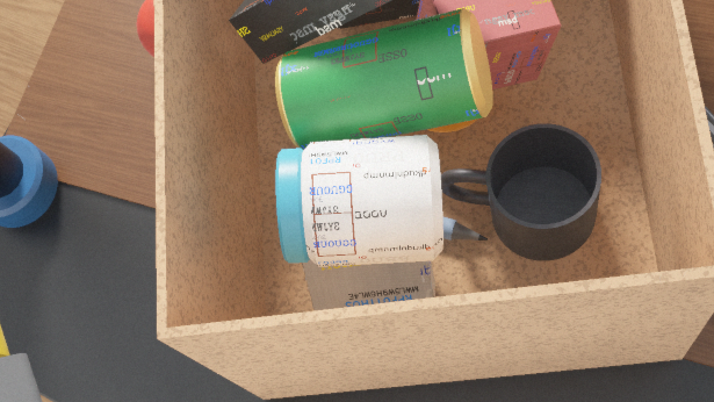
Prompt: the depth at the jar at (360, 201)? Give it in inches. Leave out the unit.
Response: 22.2

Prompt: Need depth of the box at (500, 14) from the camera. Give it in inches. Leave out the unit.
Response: 25.4

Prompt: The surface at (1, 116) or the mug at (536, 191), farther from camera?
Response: surface at (1, 116)

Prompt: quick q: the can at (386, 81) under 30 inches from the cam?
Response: Yes.

